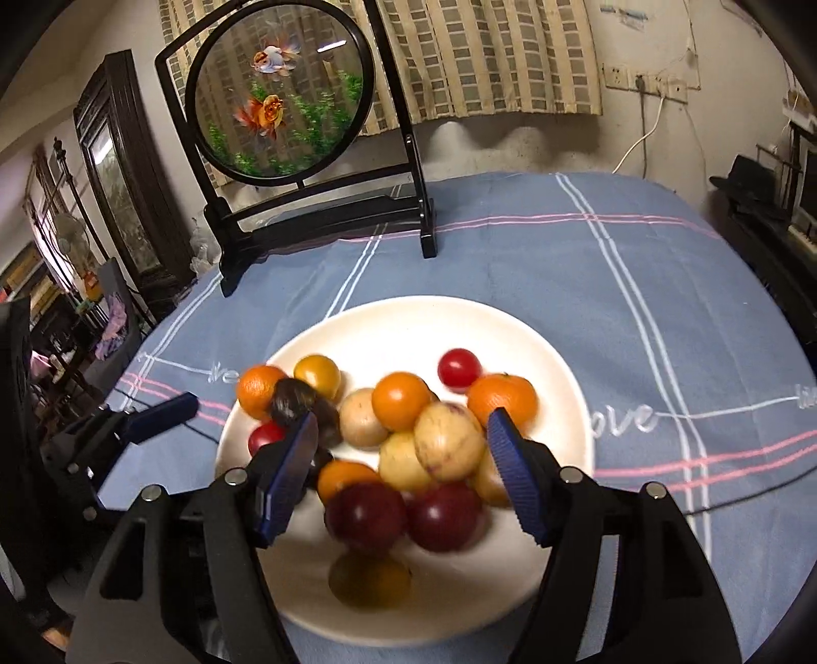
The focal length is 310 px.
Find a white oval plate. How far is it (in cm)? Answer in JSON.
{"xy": [463, 591], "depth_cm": 12.2}
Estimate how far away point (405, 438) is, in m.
0.17
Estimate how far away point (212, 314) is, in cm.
42.3
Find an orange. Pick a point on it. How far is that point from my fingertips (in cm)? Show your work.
Where the fingertips would meet: at (407, 420), depth ≈ 12.9 cm
Orange: at (401, 395), depth ≈ 17.1 cm
Ahead = object depth − fingertip depth = 17.1 − 12.9 = 4.2 cm
Right of the fingertips ≈ -0.3 cm
Down from the fingertips ≈ -0.3 cm
Total distance = √(ahead² + right² + down²) = √(4.2² + (-0.3)² + (-0.3)²) = 4.2 cm
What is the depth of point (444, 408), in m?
0.15
